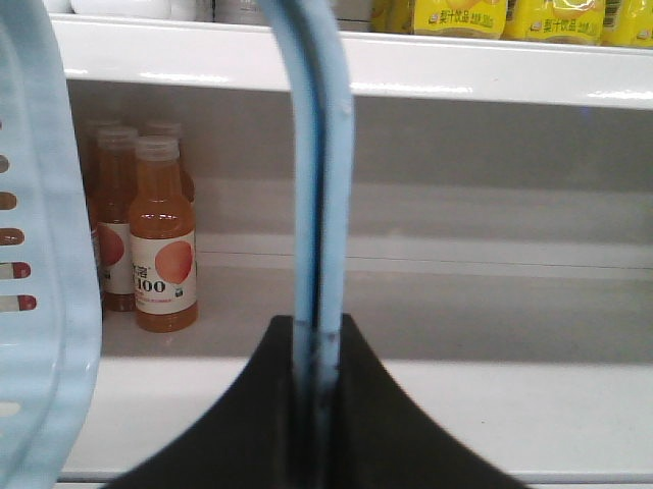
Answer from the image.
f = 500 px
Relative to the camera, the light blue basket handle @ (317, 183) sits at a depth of 8.9cm.
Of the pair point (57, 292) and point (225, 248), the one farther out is point (225, 248).
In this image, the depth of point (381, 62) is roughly 27.0cm.
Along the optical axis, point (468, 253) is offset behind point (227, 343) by 19.0cm.
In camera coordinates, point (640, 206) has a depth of 66.7cm.
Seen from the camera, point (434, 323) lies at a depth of 54.8cm.
